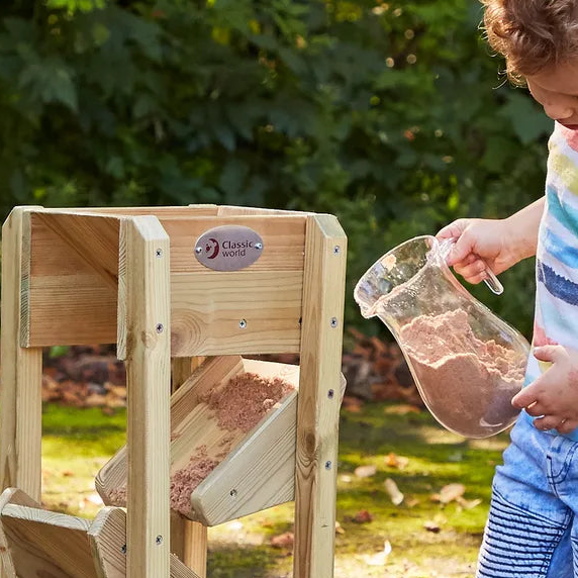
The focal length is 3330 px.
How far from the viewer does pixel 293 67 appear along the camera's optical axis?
16.5 meters

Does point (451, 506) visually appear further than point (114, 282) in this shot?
Yes

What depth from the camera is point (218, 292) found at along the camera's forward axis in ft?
16.6

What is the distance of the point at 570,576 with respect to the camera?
554 centimetres

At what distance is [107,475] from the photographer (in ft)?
17.8

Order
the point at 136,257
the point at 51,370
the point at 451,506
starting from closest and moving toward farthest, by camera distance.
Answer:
1. the point at 136,257
2. the point at 451,506
3. the point at 51,370

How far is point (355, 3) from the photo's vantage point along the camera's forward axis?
57.9 ft

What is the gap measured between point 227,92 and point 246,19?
1.31 feet

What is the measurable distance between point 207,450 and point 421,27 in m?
12.8

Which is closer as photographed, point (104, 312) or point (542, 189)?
point (104, 312)

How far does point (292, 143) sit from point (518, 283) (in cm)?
209

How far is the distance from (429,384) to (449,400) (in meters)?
0.05

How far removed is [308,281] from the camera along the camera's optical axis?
520 cm

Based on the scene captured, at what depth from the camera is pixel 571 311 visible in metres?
5.24

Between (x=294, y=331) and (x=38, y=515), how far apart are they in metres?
0.52

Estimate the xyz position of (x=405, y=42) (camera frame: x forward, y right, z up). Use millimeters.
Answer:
(17971, 628, 1323)

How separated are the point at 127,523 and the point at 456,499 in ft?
18.8

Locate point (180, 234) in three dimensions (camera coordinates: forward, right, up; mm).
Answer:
(4963, -162, 80)

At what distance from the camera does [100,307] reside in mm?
5515

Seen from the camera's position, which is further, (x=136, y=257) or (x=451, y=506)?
(x=451, y=506)

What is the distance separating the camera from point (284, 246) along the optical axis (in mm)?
5181

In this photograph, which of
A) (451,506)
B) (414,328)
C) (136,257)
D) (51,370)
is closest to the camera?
(136,257)

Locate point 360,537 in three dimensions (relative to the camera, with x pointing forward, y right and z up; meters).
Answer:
(9.61, 0.21, -0.72)
